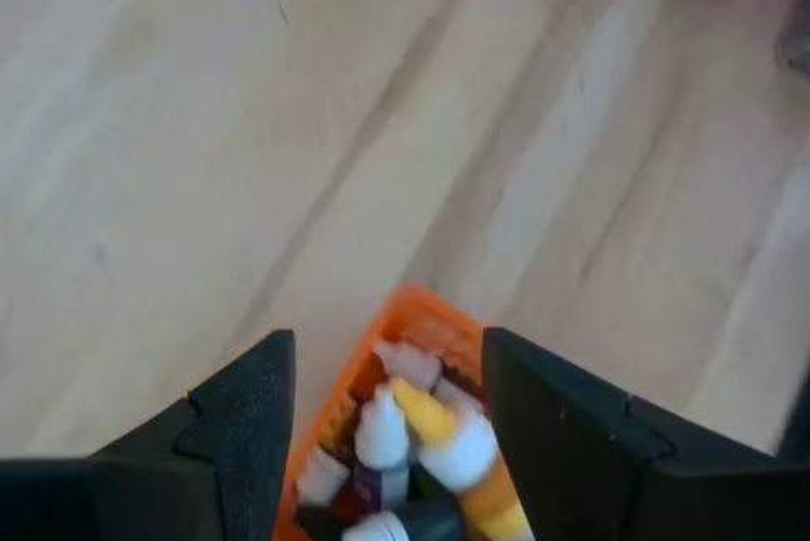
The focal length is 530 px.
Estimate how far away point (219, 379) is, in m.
0.081
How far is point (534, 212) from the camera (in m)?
0.234
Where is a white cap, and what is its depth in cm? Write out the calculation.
Location: (381, 438)
Edges: (381, 385), (381, 469)
Size in pixels = 469 - 385 = 84 px
Real size: about 2.8 cm
Distance = focal length * real size / size in pixels = 530 * 2.8 / 84 = 17.7 cm
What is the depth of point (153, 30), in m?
0.223
